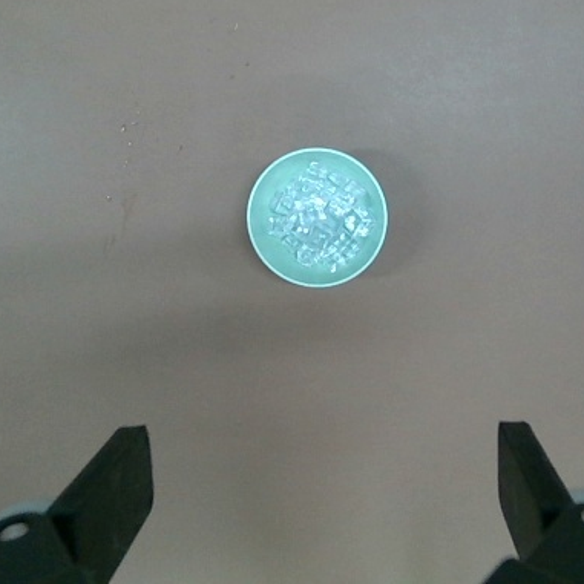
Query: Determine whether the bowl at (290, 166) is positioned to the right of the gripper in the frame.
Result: Nope.
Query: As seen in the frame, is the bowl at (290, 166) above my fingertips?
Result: Yep.
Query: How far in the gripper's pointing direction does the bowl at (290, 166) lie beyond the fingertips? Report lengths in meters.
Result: 0.425
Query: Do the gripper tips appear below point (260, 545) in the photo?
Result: Nope.
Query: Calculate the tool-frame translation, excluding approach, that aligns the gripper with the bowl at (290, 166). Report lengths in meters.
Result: 0.056 to the left and 0.062 up
